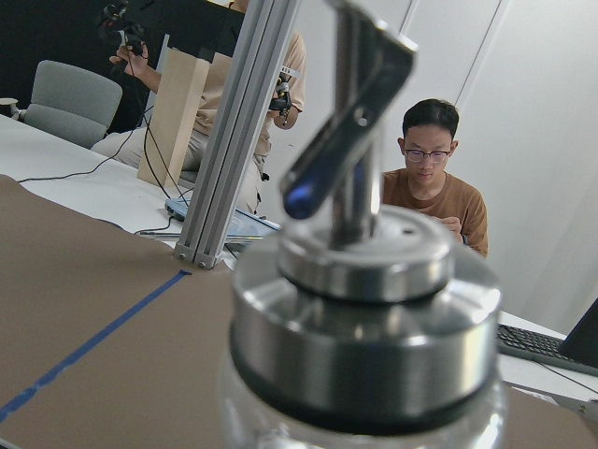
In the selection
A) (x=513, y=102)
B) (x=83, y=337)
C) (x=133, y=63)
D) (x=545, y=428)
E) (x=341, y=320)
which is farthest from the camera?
(x=513, y=102)

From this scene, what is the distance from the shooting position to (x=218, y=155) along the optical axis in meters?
0.608

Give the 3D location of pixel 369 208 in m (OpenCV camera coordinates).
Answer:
(0.031, -0.007, 0.192)

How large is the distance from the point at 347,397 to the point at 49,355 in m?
0.340

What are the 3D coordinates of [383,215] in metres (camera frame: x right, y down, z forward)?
(0.043, -0.004, 0.221)

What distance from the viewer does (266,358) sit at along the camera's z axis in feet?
0.589

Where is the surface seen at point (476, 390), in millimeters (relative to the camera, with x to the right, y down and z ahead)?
(83, 79, 203)

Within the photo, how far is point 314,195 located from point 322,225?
32mm

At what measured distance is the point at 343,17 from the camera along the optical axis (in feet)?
0.555

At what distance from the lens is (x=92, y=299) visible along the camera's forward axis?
49.3cm

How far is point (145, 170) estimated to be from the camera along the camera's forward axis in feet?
4.295

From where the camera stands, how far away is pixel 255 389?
0.611 feet

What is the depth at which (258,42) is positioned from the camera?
566 millimetres

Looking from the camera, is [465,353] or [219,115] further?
[219,115]

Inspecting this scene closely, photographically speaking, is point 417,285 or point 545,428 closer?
point 417,285

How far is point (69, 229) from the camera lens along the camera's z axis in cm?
63.0

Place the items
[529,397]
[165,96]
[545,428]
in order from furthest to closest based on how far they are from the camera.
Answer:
[165,96]
[529,397]
[545,428]

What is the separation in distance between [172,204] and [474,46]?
6.201 feet

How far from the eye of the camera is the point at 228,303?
0.588 m

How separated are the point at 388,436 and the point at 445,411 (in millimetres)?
28

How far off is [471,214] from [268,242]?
4.876 ft

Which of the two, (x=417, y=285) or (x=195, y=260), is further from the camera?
(x=195, y=260)

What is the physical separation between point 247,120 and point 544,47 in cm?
221.4
